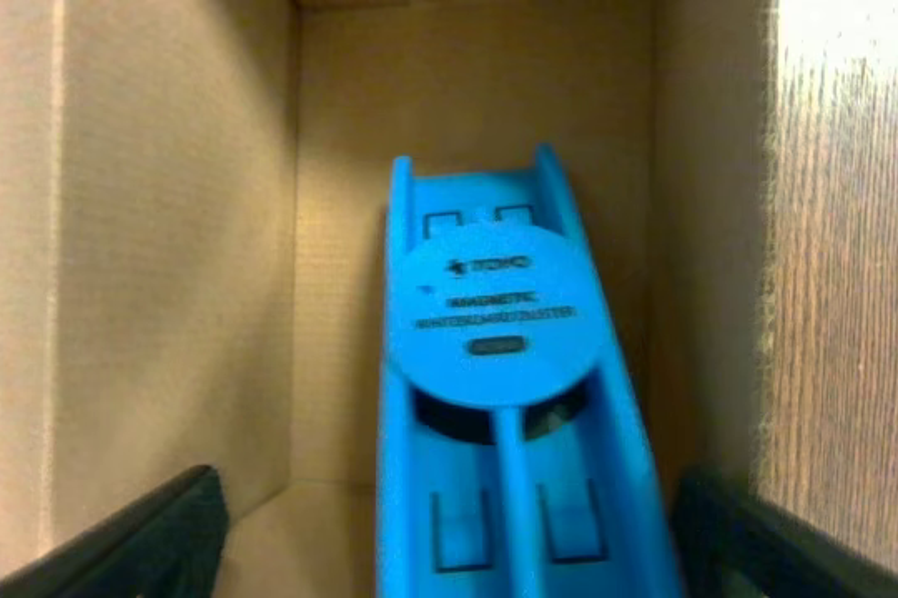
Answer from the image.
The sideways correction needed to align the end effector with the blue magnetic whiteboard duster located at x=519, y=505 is 12 mm to the right.
